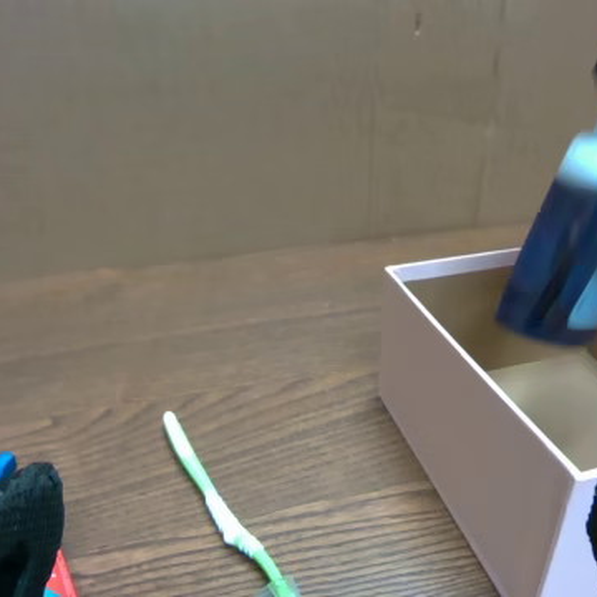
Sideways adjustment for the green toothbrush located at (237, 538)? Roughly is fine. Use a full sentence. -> In the left-right direction, the green toothbrush located at (237, 538) is displaced from the claw by 5 centimetres to the left.
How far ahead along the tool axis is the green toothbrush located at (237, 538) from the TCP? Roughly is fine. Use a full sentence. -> Looking down the gripper's axis, the fingertips are behind the green toothbrush located at (237, 538) by 12 centimetres.
